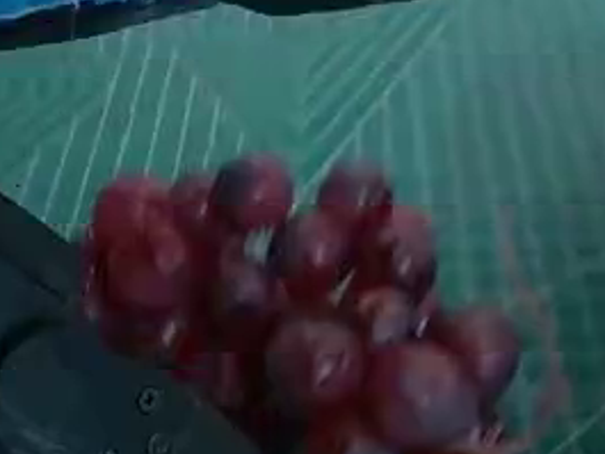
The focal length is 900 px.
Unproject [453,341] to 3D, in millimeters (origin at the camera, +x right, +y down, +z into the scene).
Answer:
(29, 21, 174)

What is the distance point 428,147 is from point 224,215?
122 millimetres

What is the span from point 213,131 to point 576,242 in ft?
0.405

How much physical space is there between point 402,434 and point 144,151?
170 millimetres

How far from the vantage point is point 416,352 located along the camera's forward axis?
159mm

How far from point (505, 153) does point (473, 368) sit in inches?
5.20

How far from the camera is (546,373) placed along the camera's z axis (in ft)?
0.745

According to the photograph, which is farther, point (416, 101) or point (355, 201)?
point (416, 101)

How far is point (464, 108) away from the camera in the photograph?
0.305 metres

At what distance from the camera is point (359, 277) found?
18.3cm

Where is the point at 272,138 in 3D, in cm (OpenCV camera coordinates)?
(-1.0, -3.0, 29.9)

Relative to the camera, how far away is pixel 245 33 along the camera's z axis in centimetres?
34.7

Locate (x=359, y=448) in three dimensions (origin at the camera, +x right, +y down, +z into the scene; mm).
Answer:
(9, 37, 153)

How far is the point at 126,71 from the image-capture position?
0.332 meters

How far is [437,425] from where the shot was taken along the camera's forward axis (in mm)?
155

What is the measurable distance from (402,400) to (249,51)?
8.26 inches

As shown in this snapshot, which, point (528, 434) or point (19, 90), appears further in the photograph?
point (19, 90)

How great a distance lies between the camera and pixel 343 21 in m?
0.347

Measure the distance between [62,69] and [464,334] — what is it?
0.217 meters

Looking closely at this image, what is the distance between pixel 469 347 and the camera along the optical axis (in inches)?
6.82
